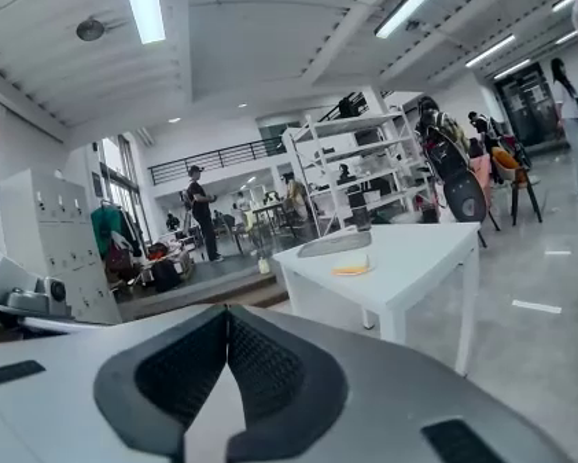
Measured from the camera, the point at (133,230) is 9 feet away.
Measured from the camera, the point at (98,190) is 8 feet away.
Measured from the camera, the point at (286,35) is 6 feet away.
Measured from the camera, the point at (105,91) is 5 feet away.
